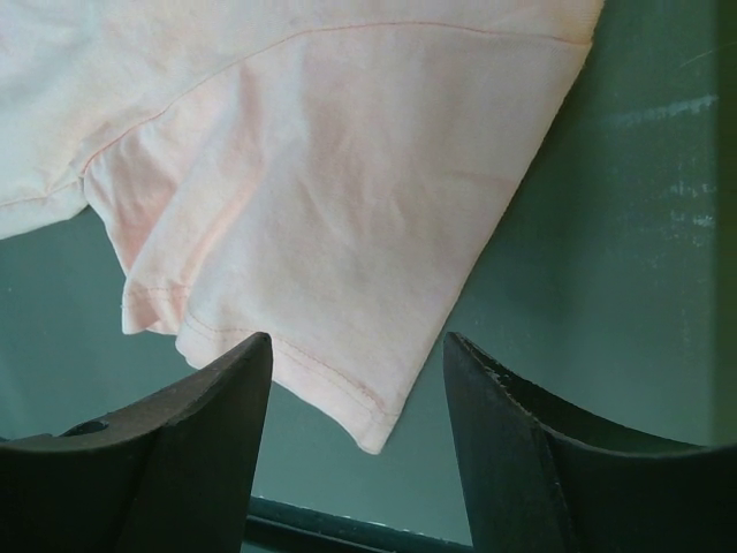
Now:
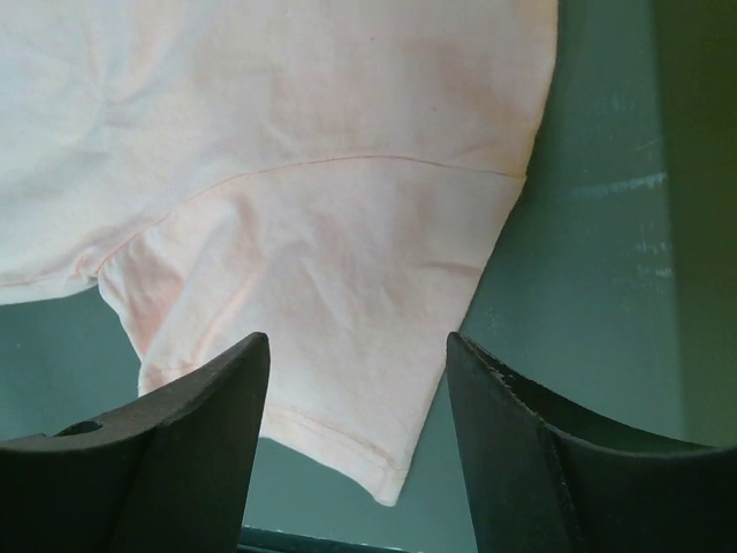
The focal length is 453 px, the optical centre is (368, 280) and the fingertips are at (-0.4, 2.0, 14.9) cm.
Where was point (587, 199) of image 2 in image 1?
[616, 129]
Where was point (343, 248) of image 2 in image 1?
[350, 146]
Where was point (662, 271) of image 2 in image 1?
[701, 219]
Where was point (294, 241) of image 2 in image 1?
[295, 142]
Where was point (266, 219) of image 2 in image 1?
[270, 112]
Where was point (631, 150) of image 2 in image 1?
[675, 65]
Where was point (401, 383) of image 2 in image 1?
[403, 315]
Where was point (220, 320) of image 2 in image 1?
[213, 237]
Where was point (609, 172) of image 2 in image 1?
[645, 94]
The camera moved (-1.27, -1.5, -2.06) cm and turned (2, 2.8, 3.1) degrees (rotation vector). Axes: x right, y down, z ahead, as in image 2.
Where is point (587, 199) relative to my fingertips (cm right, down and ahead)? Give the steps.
Match in image 1: (616, 129)
Lens distortion: small
Corrected for the turn = (616, 129) rotated by (-2, -2.8, -3.1) degrees = (578, 138)
Parallax in y = 138 - 199 = -61 px
Pixels from centre = 138 - 280 = -142 px
Depth = (focal length * move down - pixels from centre * move ahead) / parallax = (453 * (-1.5) - (-142) * (-2.06)) / (-61) = (-679.5 - 292.52) / (-61) = -972.02 / (-61) = 15.9 cm
Right of the camera = (x - centre x) * depth / focal length = (587 - 368) * 15.9 / 453 = 7.7 cm
Down from the camera = (y - centre y) * depth / focal length = (199 - 280) * 15.9 / 453 = -2.8 cm
From the fingertips = (right, down, depth) - fingertips = (7.7, -2.8, 15.9) - (-0.4, 2.0, 14.9) = (8.1, -4.8, 1.0) cm
Between the fingers? no
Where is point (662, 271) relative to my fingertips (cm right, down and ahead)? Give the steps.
Match in image 1: (701, 219)
Lens distortion: small
Corrected for the turn = (701, 219) rotated by (-2, -2.8, -3.1) degrees = (663, 220)
Parallax in y = 220 - 271 = -51 px
Pixels from centre = 220 - 280 = -60 px
Depth = (focal length * move down - pixels from centre * move ahead) / parallax = (453 * (-1.5) - (-60) * (-2.06)) / (-51) = (-679.5 - 123.6) / (-51) = -803.1 / (-51) = 15.7 cm
Right of the camera = (x - centre x) * depth / focal length = (662 - 368) * 15.7 / 453 = 10.2 cm
Down from the camera = (y - centre y) * depth / focal length = (271 - 280) * 15.7 / 453 = -0.3 cm
From the fingertips = (right, down, depth) - fingertips = (10.2, -0.3, 15.7) - (-0.4, 2.0, 14.9) = (10.6, -2.3, 0.8) cm
Between the fingers? no
